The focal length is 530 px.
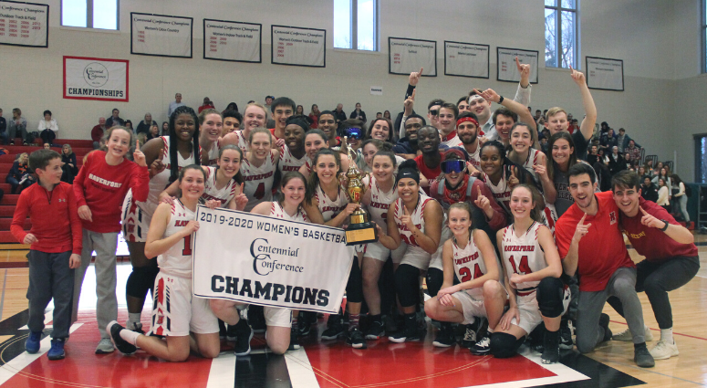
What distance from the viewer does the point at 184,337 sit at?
4094mm

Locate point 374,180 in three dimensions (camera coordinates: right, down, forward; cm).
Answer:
(19, -13, 488)

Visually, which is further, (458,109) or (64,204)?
(458,109)

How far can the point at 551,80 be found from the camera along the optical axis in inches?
799

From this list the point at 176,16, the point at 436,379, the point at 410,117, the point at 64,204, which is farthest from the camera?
the point at 176,16

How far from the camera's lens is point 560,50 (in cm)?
2064

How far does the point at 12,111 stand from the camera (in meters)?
15.3

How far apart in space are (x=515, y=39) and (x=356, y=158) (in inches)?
651

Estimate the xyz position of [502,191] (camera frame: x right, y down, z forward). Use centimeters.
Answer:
(134, -2, 477)

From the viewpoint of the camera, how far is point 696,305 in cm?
618

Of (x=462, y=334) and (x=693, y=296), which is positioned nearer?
(x=462, y=334)

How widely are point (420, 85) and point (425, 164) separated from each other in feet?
46.4

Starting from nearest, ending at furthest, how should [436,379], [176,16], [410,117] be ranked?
[436,379] → [410,117] → [176,16]

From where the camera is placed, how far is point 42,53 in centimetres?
1540

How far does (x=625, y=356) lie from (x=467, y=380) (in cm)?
154

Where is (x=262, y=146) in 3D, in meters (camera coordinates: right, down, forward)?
(-0.83, -0.43, 4.83)

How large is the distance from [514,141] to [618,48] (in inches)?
765

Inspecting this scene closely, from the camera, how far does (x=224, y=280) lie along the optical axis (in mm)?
4246

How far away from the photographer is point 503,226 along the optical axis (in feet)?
15.6

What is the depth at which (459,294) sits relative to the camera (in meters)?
4.44

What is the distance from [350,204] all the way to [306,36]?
14.1 metres

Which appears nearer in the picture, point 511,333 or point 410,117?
point 511,333

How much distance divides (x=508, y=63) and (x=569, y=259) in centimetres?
1668
